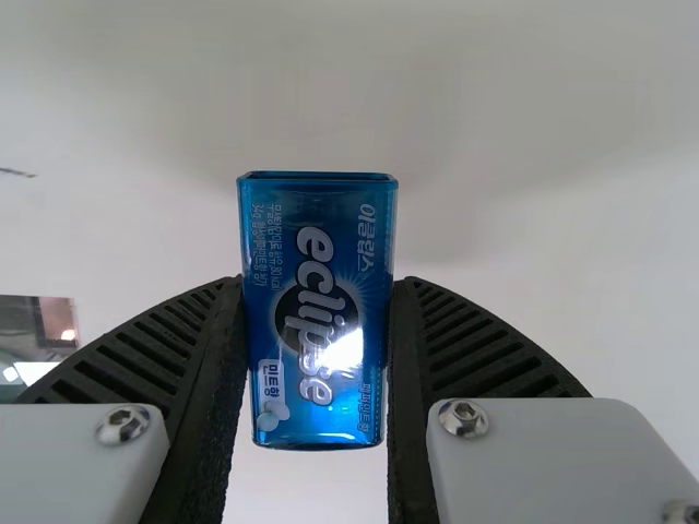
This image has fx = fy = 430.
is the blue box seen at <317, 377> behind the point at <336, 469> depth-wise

Nope

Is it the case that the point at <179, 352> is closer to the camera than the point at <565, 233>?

Yep

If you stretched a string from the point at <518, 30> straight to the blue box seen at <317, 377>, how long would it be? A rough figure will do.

Around 6 inches.

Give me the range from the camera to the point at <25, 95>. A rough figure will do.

I'd estimate 7 inches.

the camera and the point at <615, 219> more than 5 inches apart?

Yep

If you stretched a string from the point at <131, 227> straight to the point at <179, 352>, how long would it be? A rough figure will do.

My estimate is 5 inches.

